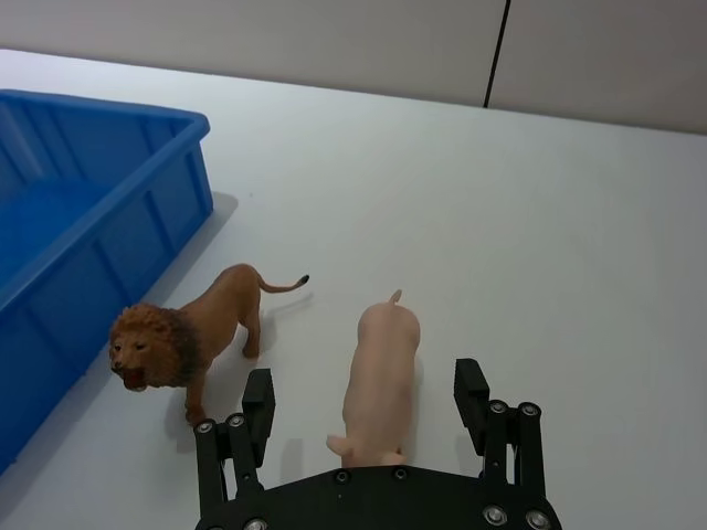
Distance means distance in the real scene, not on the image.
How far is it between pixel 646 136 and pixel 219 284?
0.420m

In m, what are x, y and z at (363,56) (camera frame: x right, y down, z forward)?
(0.013, -0.225, 0.466)

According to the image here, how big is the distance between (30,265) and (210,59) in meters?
0.413

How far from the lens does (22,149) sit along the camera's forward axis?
33.4cm

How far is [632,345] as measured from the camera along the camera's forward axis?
0.243m

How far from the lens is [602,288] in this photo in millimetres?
273

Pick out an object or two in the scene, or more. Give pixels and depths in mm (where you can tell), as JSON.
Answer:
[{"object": "blue box", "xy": [164, 114], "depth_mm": 291}, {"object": "brown lion", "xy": [204, 327], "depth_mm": 188}, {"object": "pink pig", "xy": [381, 371]}]

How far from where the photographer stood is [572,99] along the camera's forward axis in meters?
0.437

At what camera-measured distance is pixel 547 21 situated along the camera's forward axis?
1.303 feet

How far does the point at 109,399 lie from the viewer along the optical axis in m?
0.218

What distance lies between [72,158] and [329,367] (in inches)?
10.50

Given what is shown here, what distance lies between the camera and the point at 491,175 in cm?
36.6

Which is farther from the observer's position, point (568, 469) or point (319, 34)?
point (319, 34)

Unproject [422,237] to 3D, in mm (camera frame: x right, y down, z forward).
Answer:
(50, -20, 310)

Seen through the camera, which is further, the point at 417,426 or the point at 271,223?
the point at 271,223

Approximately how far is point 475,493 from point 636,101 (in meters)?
0.457

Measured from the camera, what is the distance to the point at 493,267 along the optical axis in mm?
288

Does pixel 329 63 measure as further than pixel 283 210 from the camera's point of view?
Yes
